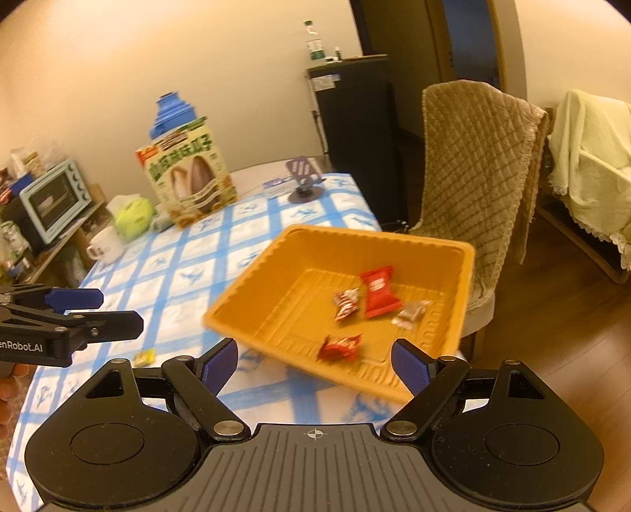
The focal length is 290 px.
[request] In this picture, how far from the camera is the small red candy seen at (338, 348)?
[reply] Approx. 312 millimeters.
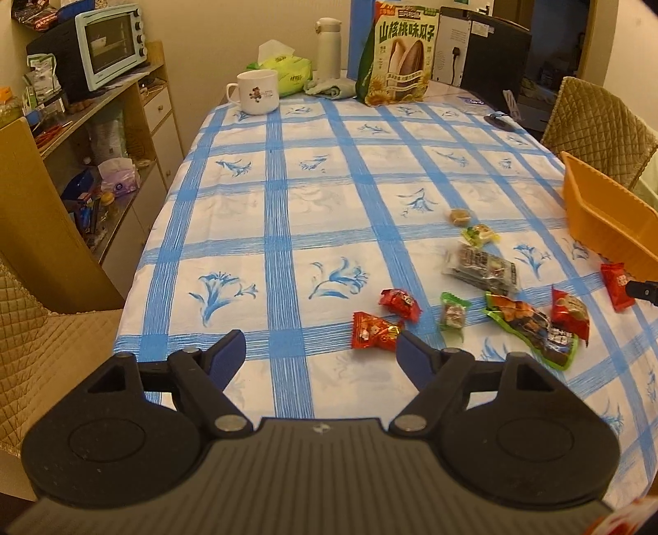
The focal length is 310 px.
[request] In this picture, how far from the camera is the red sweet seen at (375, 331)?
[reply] Approx. 229 millimeters.
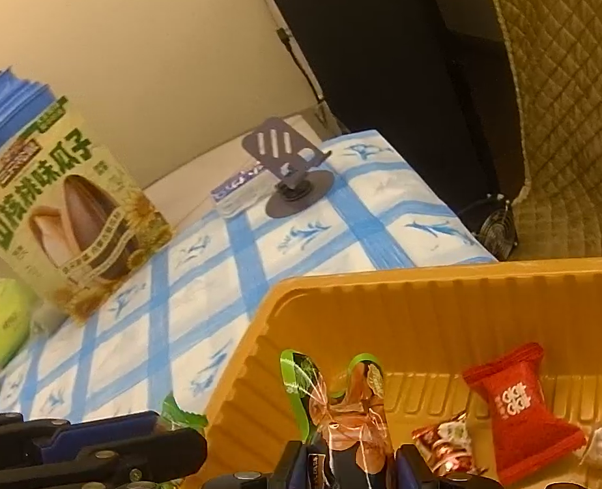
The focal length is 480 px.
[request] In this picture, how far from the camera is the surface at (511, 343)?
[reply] Approx. 245 millimeters.
